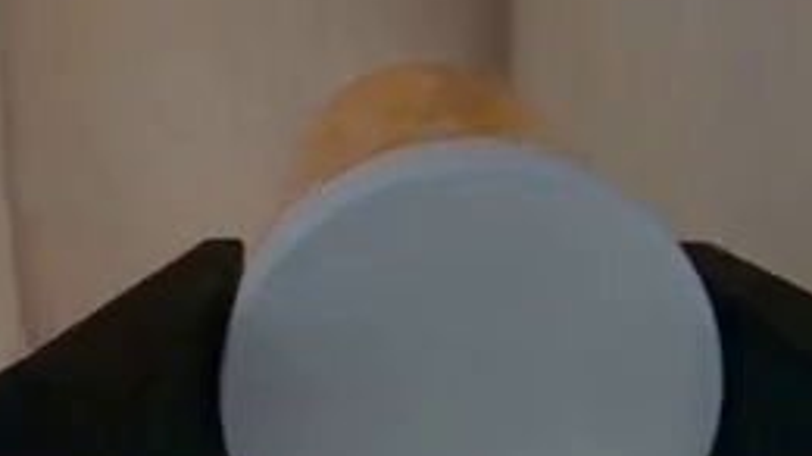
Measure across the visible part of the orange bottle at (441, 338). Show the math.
Physical span ≈ 4.4 cm
Opposite edges: (240, 278), (716, 421)
Apparent span = sqrt((716 - 240)^2 + (421 - 278)^2) = 497 px
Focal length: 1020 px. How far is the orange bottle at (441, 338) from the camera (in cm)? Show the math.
Distance from the camera = focal length * physical span / apparent span = 1020 * 4.4 / 497 = 9.0 cm
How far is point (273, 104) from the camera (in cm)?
24.3
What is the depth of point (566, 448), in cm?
8.9
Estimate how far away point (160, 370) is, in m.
0.075
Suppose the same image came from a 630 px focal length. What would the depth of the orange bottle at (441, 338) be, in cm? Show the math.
Distance from the camera = focal length * physical span / apparent span = 630 * 4.4 / 497 = 5.6 cm
